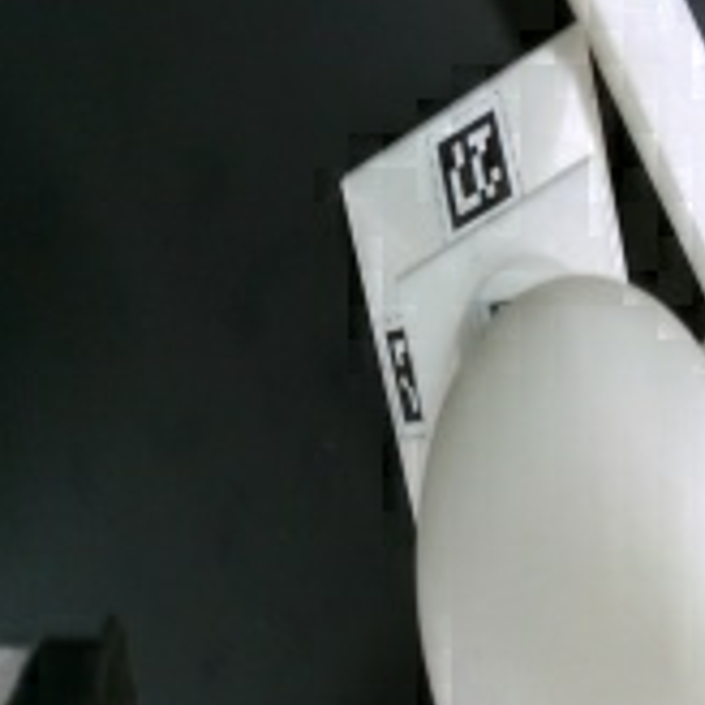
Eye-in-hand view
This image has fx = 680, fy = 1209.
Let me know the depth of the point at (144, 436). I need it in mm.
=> 259 mm
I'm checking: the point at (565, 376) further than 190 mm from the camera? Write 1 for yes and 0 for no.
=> 0
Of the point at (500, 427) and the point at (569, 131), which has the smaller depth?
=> the point at (500, 427)
